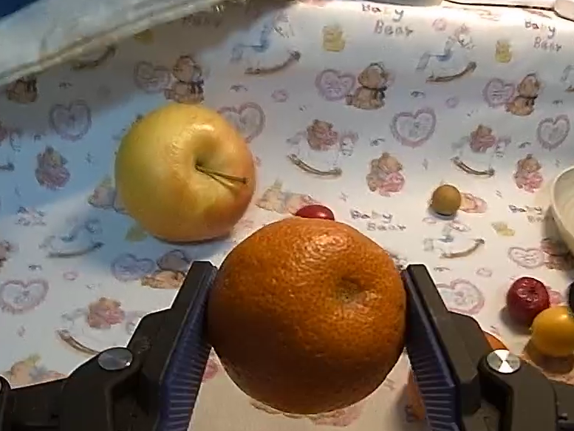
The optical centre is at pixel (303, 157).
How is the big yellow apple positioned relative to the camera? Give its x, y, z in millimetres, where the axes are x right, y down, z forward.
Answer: (-68, 11, 257)
